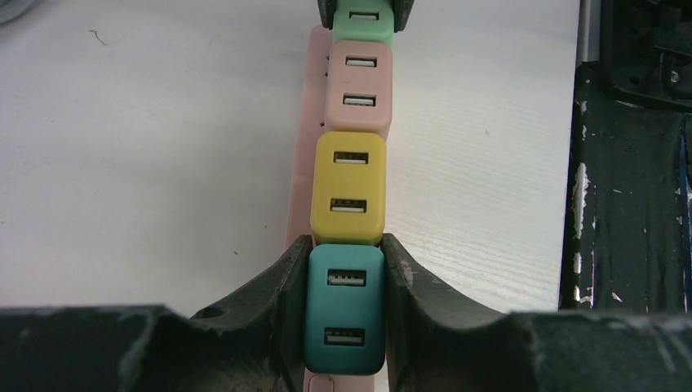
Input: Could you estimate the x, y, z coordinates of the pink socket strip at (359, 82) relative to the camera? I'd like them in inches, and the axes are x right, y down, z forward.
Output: [0.1, -1.8, 5.4]
